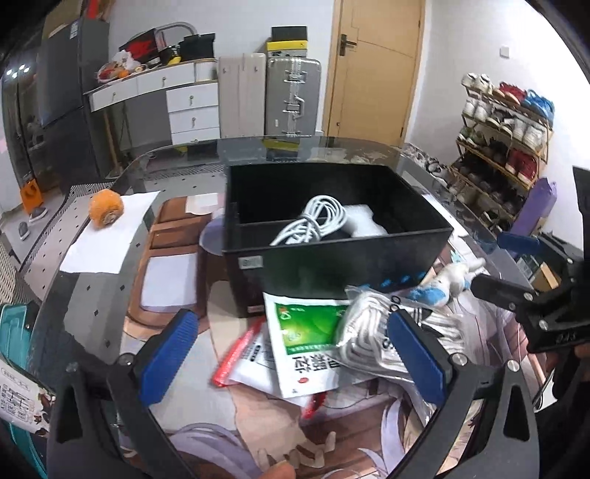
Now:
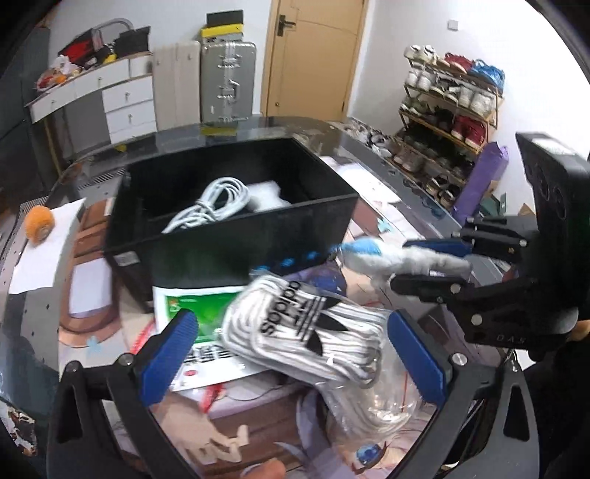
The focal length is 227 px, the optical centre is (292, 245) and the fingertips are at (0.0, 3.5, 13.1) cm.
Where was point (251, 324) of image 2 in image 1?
[371, 339]
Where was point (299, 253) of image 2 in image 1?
[398, 276]
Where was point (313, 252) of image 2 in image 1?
[406, 276]
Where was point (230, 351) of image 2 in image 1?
[337, 361]
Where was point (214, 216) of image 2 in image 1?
[319, 231]
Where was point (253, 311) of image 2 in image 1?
[370, 327]
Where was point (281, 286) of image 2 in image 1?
[385, 305]
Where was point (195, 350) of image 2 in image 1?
[309, 358]
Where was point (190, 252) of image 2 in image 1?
[304, 264]
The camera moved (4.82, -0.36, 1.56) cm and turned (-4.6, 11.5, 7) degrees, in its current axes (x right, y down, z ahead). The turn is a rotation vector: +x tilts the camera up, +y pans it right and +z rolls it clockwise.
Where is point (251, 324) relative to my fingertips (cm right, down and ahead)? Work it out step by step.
Same point in image 1: (371, 339)
Lens distortion: too large to triangulate
Depth ≈ 11.8 cm
Right of the camera ≈ -2.3 cm
Down from the camera ≈ 4.4 cm
From the fingertips = (right, down, depth) − fingertips = (-2.3, 4.4, 11.8) − (0.0, 3.5, 13.1) = (-2.3, 0.9, -1.3) cm
Would closing now pinch that exact spot? maybe
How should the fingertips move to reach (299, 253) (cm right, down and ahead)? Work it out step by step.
Same point in image 1: (398, 276)
Lens distortion: too large to triangulate
Depth ≈ 17.9 cm
Right of the camera = (x − centre x) × depth / focal length = (299 − 292) × 17.9 / 227 = 0.6 cm
Down from the camera = (y − centre y) × depth / focal length = (253 − 245) × 17.9 / 227 = 0.6 cm
From the fingertips = (right, down, depth) − fingertips = (0.6, 0.6, 17.9) − (0.0, 3.5, 13.1) = (0.6, -2.9, 4.8) cm
Would closing now pinch that exact spot? no
